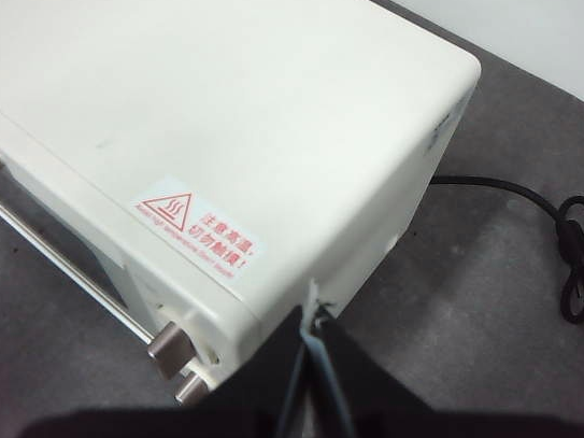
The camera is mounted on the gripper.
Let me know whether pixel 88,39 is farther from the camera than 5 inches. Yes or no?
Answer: Yes.
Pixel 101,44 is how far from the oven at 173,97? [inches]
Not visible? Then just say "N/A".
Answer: About 2.0 inches.
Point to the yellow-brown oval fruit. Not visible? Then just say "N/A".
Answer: N/A
